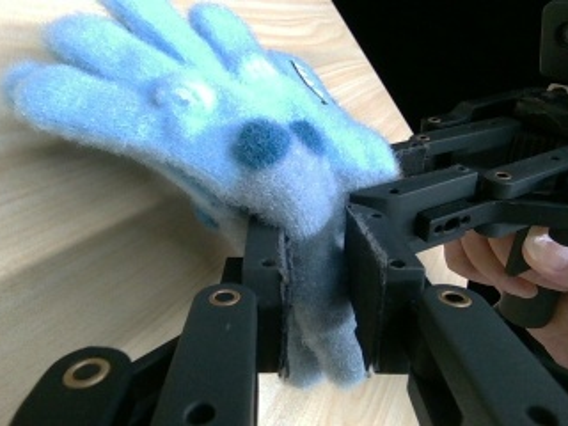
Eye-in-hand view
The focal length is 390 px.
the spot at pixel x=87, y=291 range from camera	11.1 cm
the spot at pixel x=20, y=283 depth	10.0 cm
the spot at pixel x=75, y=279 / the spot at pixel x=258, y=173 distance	6.5 cm
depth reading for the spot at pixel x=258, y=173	9.1 cm
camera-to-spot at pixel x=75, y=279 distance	11.0 cm
